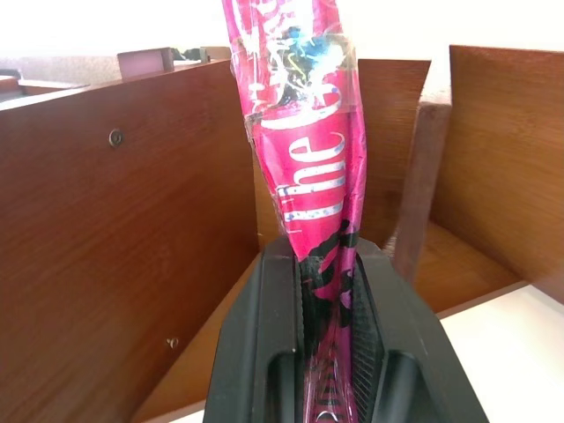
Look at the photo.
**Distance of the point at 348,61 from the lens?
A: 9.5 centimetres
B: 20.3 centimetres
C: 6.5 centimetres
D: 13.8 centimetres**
C

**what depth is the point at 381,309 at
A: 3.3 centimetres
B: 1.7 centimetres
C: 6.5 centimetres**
C

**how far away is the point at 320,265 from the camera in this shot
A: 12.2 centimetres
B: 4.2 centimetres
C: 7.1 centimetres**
C

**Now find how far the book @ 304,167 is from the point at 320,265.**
2.0 centimetres

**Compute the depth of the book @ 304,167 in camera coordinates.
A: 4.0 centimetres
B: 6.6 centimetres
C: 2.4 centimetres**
B

